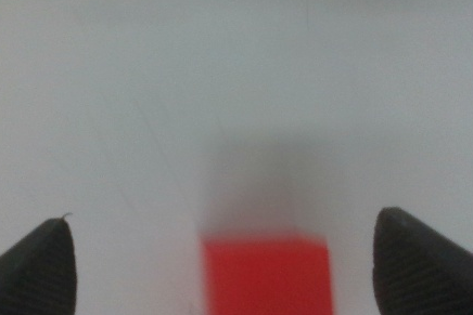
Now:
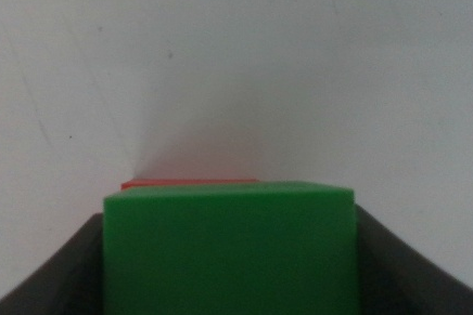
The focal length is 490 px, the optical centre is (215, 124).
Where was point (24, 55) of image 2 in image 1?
[110, 138]
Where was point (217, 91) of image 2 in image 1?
[261, 161]
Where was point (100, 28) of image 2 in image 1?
[168, 114]
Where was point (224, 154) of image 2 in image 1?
[268, 212]
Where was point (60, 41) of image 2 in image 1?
[137, 126]
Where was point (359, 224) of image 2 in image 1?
on the gripper
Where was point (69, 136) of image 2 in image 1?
[147, 201]
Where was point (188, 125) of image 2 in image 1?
[239, 189]
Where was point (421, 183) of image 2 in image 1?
hidden
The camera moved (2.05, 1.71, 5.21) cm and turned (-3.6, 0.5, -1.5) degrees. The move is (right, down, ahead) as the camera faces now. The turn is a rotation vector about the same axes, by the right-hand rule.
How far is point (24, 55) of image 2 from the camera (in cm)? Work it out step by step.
Match in image 1: (110, 138)
Lens distortion: small
With the camera's turn undone = (110, 138) rotated by (3.6, -0.5, 1.5) degrees = (106, 104)
Parallax in x = 106 - 24 = 82 px
Pixels from centre = 106 - 215 = -109 px
Depth = (focal length * move right - pixels from centre * move ahead) / parallax = (490 * 2.05 - (-109) * 5.21) / 82 = (1004.5 - (-567.89)) / 82 = 1572.39 / 82 = 19.2 cm
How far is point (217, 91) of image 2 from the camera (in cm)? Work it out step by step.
Match in image 1: (261, 161)
Lens distortion: small
With the camera's turn undone = (261, 161) rotated by (3.6, -0.5, 1.5) degrees = (256, 131)
Parallax in y = 131 - 91 = 40 px
Pixels from centre = 131 - 124 = 7 px
Depth = (focal length * move down - pixels from centre * move ahead) / parallax = (490 * 1.71 - 7 * 5.21) / 40 = (837.9 - 36.47) / 40 = 801.43 / 40 = 20.0 cm
